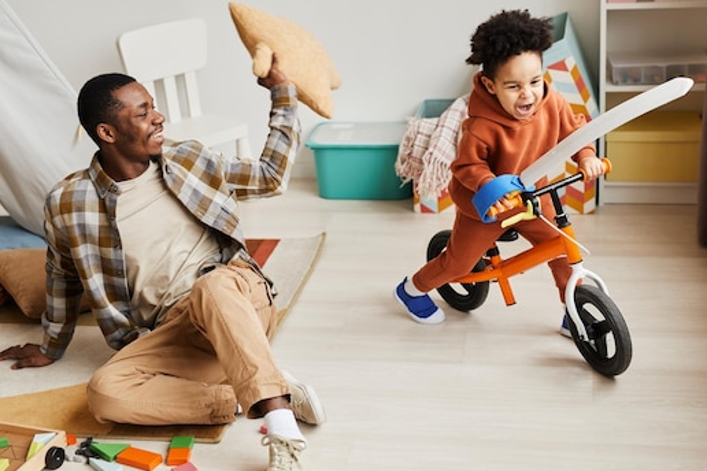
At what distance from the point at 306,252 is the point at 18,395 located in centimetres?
98

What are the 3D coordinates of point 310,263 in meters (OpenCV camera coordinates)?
(-0.13, 0.08, 2.98)

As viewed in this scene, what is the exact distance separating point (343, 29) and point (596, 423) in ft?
6.30

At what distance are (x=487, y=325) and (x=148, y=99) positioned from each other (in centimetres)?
99

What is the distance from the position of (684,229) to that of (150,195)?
5.35ft

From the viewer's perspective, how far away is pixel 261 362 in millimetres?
2035

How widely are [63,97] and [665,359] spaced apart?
6.25 feet

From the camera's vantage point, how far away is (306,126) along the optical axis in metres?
3.75

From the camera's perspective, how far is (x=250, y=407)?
201cm

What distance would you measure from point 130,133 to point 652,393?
1.25m

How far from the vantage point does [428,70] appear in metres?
3.54

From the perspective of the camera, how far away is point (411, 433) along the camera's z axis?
82.9 inches

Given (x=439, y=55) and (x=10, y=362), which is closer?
(x=10, y=362)

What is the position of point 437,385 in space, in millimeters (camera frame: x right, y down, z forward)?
(189, 337, 2280)

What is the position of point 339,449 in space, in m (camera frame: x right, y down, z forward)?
(-0.03, 0.44, 2.07)

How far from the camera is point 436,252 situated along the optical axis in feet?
8.66

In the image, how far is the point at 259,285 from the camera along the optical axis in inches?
90.6

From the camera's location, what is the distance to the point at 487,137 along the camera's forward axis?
2213 millimetres

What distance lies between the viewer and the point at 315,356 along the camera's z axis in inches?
96.4

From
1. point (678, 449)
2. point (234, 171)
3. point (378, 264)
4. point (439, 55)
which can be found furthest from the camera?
point (439, 55)

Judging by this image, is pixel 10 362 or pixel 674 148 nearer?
pixel 10 362

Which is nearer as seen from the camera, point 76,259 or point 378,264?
point 76,259

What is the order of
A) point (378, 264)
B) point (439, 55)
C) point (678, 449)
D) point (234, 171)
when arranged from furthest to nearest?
point (439, 55) > point (378, 264) > point (234, 171) > point (678, 449)
